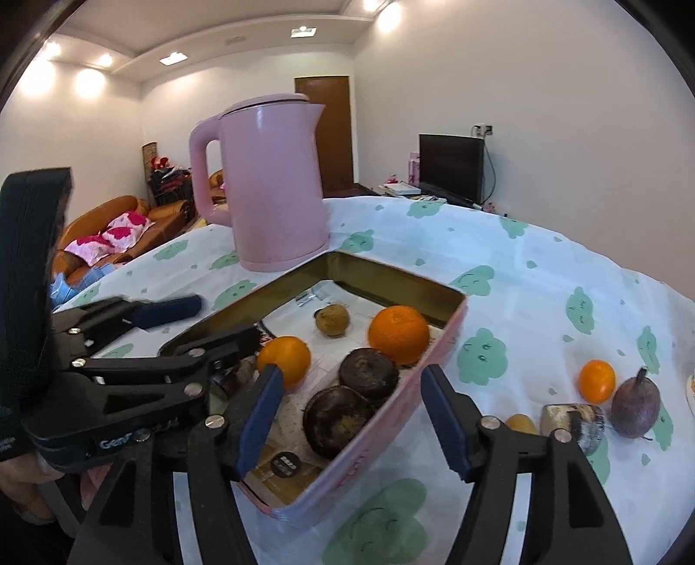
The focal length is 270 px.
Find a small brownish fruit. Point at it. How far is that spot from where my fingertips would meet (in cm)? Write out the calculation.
Where the fingertips would meet: at (353, 373), depth ≈ 12.9 cm
Small brownish fruit: at (332, 320), depth ≈ 21.9 cm
Ahead = object depth − fingertip depth = 21.9 − 12.9 = 9.0 cm
Right of the fingertips ≈ -1.7 cm
Down from the fingertips ≈ -1.9 cm
Straight-line distance = √(ahead² + right² + down²) = √(9.0² + (-1.7)² + (-1.9)²) = 9.4 cm
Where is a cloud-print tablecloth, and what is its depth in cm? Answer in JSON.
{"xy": [542, 278], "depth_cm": 26.5}
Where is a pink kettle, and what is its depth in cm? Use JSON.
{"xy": [272, 183], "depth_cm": 28.8}
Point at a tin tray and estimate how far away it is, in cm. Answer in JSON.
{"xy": [451, 299], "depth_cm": 20.5}
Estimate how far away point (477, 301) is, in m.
0.264
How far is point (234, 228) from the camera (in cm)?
33.6
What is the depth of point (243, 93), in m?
2.917
